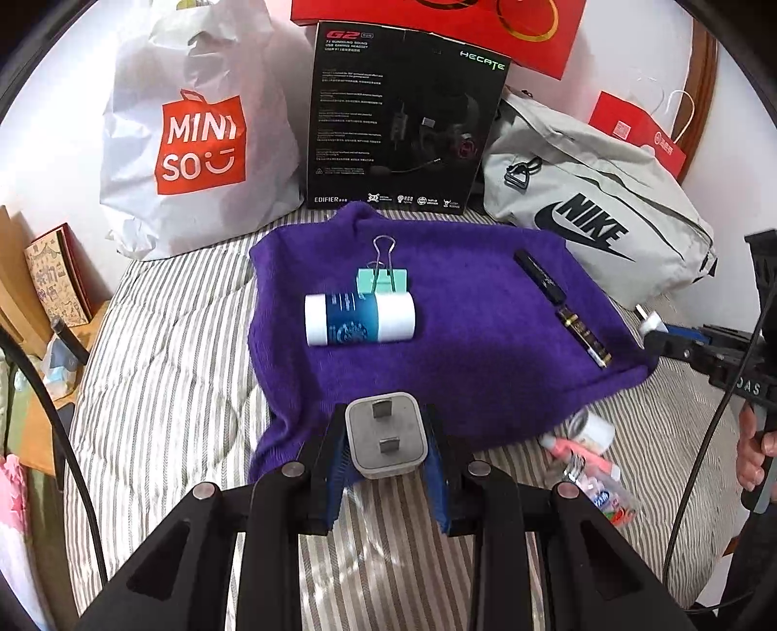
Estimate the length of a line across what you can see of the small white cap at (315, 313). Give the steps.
Real span ≈ 3.5 cm
Opposite edges: (314, 295), (317, 345)
Span in pixels = √((317 − 314)² + (345 − 295)²) = 50 px
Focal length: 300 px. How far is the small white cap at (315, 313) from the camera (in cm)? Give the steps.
Distance from the camera = focal length × real span ÷ span in pixels = 300 × 3.5 ÷ 50 = 21.0 cm
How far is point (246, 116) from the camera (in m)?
0.168
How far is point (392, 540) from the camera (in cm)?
14.7
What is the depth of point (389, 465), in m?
0.093
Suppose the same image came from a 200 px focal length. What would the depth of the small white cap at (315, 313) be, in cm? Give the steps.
Distance from the camera = focal length × real span ÷ span in pixels = 200 × 3.5 ÷ 50 = 14.0 cm
